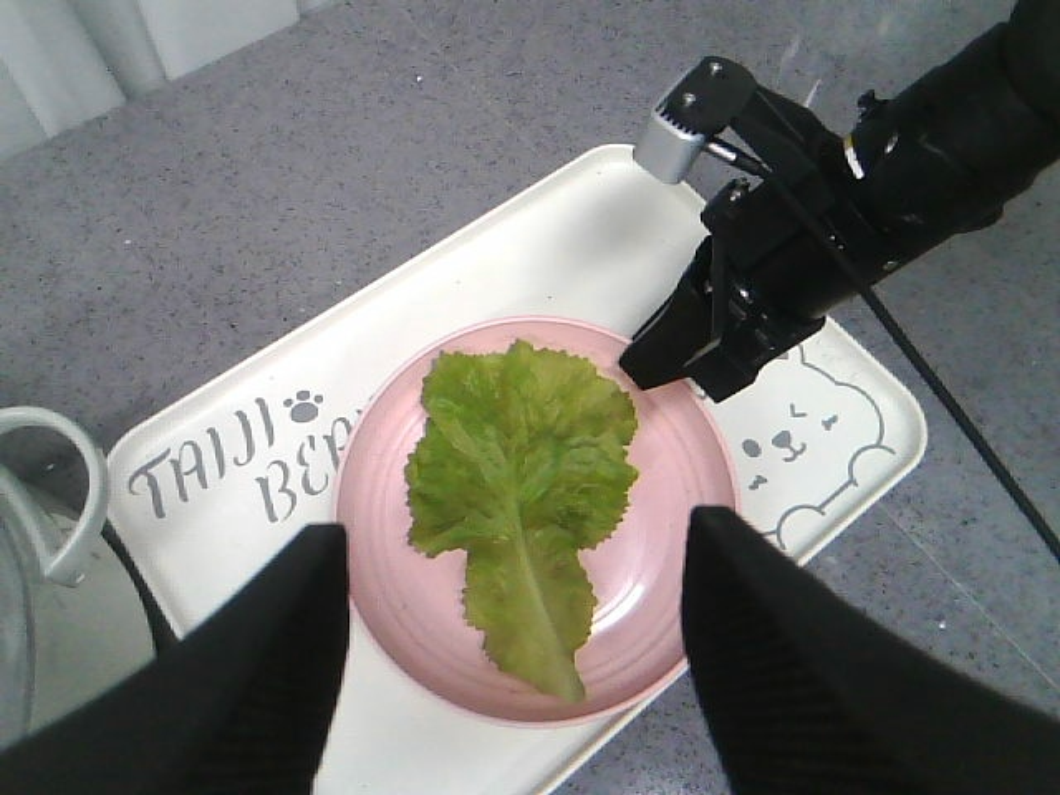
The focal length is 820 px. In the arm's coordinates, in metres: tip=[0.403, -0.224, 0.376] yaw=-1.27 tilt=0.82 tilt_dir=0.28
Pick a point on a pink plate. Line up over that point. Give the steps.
Pink plate: pixel (406, 592)
Spot straight below the gripper: (480, 689)
Offset right in the image ≈ -0.038 m
Offset up in the image ≈ 0.046 m
Image right, in the arm's axes = (cos(yaw), sin(yaw)) = (cos(-1.27), sin(-1.27)) = (0.296, -0.955)
Image up, in the arm's axes = (-sin(yaw), cos(yaw)) = (0.955, 0.296)
Move = offset right · image right + offset up · image up = -0.038 · (0.296, -0.955) + 0.046 · (0.955, 0.296) = (0.033, 0.050) m
Goal = tip + move = (0.403, -0.224) + (0.033, 0.050) = (0.436, -0.174) m
Distance to move = √(0.033² + 0.050²) = 0.060 m
Lined up already (within 0.02 m)? 0.060 ≥ 0.02, so no
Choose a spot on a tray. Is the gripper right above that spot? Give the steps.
Tray: pixel (222, 476)
Spot straight below the gripper: (480, 689)
Offset right in the image ≈ -0.137 m
Offset up in the image ≈ 0.104 m
Image right, in the arm's axes = (cos(yaw), sin(yaw)) = (cos(-1.27), sin(-1.27)) = (0.296, -0.955)
Image up, in the arm's axes = (-sin(yaw), cos(yaw)) = (0.955, 0.296)
Move = offset right · image right + offset up · image up = -0.137 · (0.296, -0.955) + 0.104 · (0.955, 0.296) = (0.059, 0.162) m
Goal = tip + move = (0.403, -0.224) + (0.059, 0.162) = (0.462, -0.062) m
Distance to move = √(0.059² + 0.162²) = 0.172 m
Lined up (within 0.02 m)? 0.172 ≥ 0.02, so no
